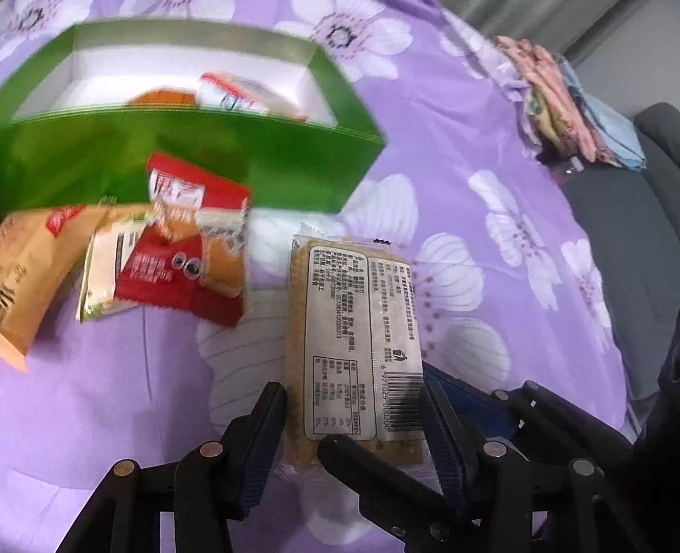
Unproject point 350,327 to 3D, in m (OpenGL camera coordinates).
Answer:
(0.004, -0.020, -0.125)

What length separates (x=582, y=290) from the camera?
1.689 ft

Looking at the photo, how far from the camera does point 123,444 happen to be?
0.094 meters

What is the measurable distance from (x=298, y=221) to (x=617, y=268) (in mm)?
712

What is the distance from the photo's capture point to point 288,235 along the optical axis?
0.643ft

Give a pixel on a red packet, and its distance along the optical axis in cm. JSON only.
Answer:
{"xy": [189, 249], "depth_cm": 12.1}

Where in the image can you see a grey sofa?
(664, 224)

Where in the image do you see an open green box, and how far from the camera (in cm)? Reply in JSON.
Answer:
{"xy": [178, 135], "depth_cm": 13.1}

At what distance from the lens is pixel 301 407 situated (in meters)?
0.103

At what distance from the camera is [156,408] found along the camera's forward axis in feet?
0.362

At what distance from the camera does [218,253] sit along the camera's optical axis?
0.131m

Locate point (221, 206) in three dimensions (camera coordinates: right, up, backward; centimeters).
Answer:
(-6.0, 3.7, -15.0)

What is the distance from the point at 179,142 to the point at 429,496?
181mm

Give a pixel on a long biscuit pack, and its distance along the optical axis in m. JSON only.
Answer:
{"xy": [353, 336], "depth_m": 0.123}

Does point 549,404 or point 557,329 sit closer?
point 549,404

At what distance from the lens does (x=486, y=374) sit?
20.7cm

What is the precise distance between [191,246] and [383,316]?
0.088m

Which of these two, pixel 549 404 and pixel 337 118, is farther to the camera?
pixel 337 118

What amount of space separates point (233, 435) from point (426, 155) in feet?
1.202

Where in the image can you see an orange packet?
(5, 285)

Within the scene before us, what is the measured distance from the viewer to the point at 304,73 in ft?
0.955

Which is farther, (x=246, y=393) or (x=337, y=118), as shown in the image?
(x=337, y=118)

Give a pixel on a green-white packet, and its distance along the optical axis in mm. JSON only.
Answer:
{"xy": [102, 270], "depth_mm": 113}
